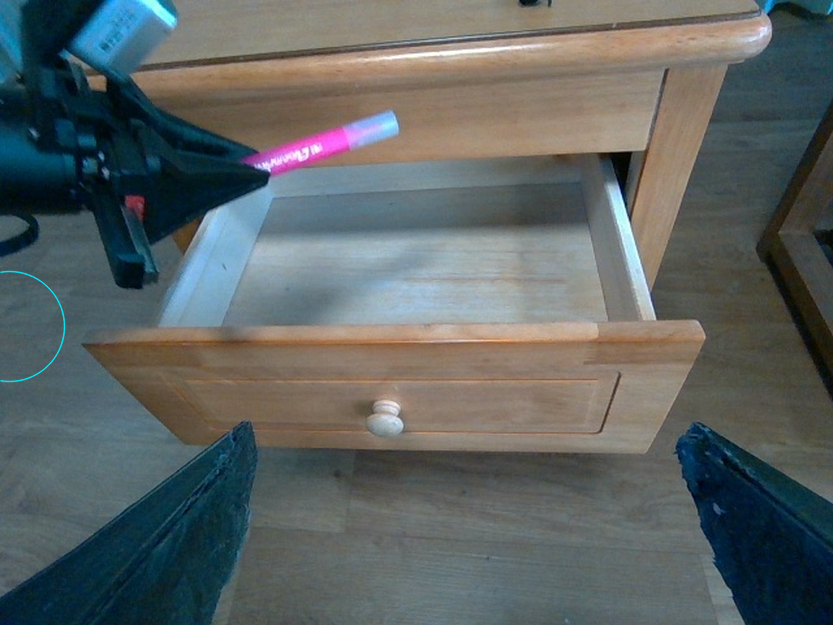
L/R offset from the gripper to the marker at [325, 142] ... left by 60 millimeters
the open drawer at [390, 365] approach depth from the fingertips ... 183 millimeters
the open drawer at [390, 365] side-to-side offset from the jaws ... left by 25 millimeters
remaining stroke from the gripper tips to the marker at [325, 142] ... 224 millimeters
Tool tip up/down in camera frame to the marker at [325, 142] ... up
